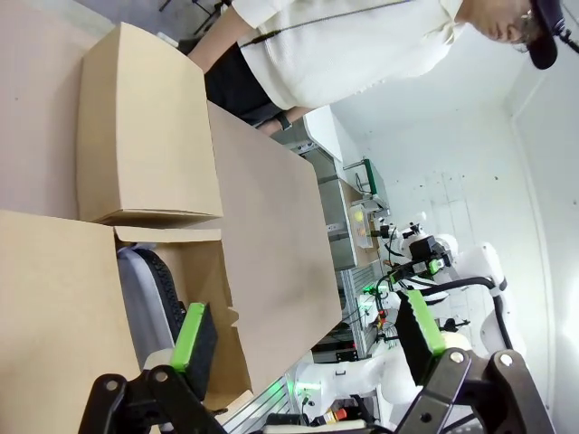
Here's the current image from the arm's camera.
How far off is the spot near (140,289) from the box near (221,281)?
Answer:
Approx. 15.2 cm.
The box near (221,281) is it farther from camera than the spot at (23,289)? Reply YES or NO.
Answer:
YES.
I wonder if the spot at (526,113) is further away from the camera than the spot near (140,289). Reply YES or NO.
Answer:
YES.
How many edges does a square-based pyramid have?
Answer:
A square-based pyramid has eight edges.
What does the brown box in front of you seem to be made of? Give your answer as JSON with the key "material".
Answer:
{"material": "cardboard"}
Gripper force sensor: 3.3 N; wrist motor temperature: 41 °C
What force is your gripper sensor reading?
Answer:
3.3 N
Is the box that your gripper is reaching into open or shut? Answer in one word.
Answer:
Open
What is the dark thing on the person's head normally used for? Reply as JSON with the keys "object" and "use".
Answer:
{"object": "cap", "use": "covering the head and shading the eyes"}
